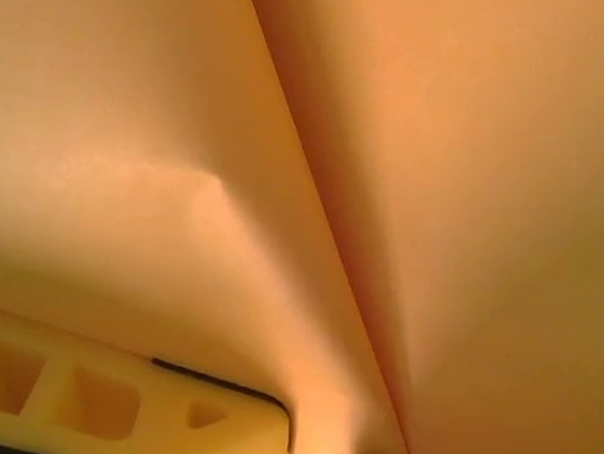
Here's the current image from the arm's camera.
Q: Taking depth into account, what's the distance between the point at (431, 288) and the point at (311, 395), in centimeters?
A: About 2.7cm apart.
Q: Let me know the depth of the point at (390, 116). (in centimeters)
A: It's about 7.1cm away.
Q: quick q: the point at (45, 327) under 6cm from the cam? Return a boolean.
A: false
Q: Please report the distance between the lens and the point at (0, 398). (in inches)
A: Around 3.4in.
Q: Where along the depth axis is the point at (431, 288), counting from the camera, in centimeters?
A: Roughly 7.5cm.
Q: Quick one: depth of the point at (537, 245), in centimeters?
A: It's roughly 6.4cm from the lens.
